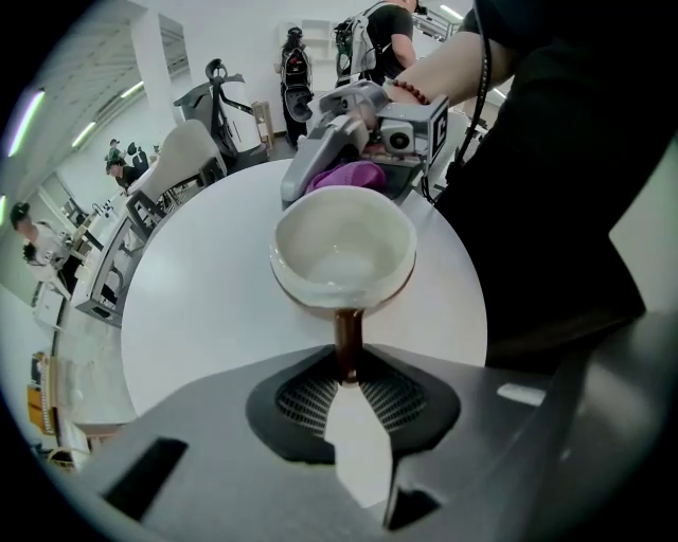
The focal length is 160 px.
Behind pixel (214, 176), at a greater camera distance, sits pixel (254, 144), by 38.2 inches.
The camera is separated from pixel (227, 144) by 36.8 inches.
Between pixel (227, 144) and pixel (254, 144), the distance is 26.4 inches.
